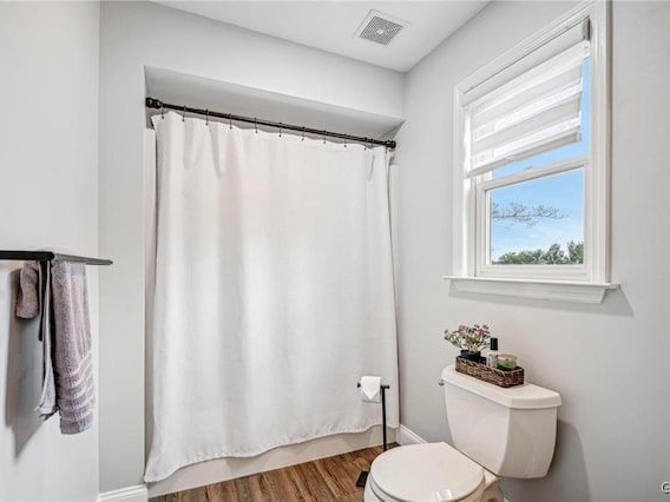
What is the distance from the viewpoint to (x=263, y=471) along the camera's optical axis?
2.03 metres

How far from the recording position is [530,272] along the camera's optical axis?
1.63 meters

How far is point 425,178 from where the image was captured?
2173 millimetres

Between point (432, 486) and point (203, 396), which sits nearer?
point (432, 486)

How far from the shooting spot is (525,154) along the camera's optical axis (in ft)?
5.19

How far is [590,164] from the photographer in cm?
135

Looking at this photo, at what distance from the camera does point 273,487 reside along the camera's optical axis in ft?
6.26

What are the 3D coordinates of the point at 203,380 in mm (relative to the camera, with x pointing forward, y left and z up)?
(1884, 712, -697)

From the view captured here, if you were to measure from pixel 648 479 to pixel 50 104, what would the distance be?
223 centimetres

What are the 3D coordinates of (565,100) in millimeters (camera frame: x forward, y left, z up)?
(1434, -917, 600)

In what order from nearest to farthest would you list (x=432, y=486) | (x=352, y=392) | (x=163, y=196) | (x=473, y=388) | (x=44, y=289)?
(x=44, y=289)
(x=432, y=486)
(x=473, y=388)
(x=163, y=196)
(x=352, y=392)

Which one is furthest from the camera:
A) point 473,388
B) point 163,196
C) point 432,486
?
point 163,196

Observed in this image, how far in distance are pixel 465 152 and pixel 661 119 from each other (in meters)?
0.83

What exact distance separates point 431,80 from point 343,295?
1410mm

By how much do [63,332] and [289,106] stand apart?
1.70 metres

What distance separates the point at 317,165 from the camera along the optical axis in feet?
7.24

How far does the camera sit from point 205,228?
1908 millimetres

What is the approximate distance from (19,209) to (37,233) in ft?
0.37

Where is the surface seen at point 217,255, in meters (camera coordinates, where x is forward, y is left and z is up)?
(1.93, 0.65, -0.02)

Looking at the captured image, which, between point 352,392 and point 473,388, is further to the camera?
point 352,392

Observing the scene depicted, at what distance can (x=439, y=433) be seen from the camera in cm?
204

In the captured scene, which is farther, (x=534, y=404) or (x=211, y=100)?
(x=211, y=100)

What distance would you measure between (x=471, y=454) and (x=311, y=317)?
42.2 inches
